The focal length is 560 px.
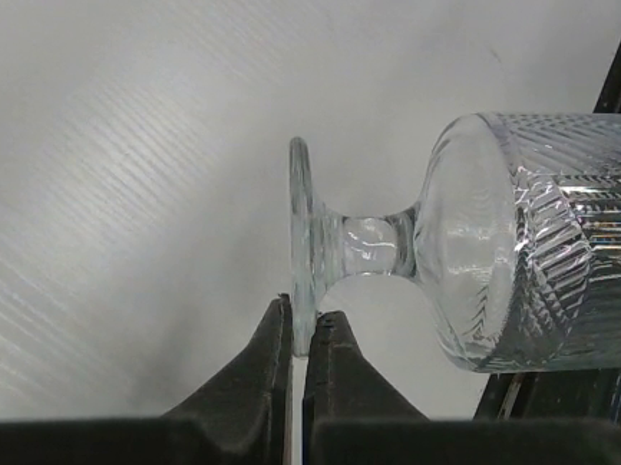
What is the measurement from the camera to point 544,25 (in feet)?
1.292

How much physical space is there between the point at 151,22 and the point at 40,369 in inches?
5.99

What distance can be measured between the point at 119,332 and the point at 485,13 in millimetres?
301

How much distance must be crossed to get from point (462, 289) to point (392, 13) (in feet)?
0.781

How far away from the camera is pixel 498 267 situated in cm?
12.1

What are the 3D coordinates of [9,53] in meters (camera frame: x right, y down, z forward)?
(-0.114, -0.068, 0.221)

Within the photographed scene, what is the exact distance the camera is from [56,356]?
0.198 meters

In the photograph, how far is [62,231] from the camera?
0.211 metres

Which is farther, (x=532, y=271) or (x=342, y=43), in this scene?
(x=342, y=43)

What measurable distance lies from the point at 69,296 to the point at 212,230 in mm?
61

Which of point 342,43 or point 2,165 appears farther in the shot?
point 342,43

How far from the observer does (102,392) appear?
0.659 feet

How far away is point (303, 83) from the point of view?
0.281 m

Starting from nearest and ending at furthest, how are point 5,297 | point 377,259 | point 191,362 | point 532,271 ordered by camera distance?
point 532,271 < point 377,259 < point 5,297 < point 191,362

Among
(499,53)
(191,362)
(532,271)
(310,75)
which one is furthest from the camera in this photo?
(499,53)

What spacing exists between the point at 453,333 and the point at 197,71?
0.575ft

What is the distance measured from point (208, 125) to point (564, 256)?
6.89 inches

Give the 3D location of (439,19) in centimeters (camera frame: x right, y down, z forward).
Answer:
(7.9, -13.0, 34.2)

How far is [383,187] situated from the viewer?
28.5 centimetres

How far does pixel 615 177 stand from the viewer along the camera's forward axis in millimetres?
120

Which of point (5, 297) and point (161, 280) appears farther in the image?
point (161, 280)

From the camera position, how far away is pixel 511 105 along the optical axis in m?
0.351

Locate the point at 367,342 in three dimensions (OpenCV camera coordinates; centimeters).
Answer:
(2.7, 5.1, 25.7)
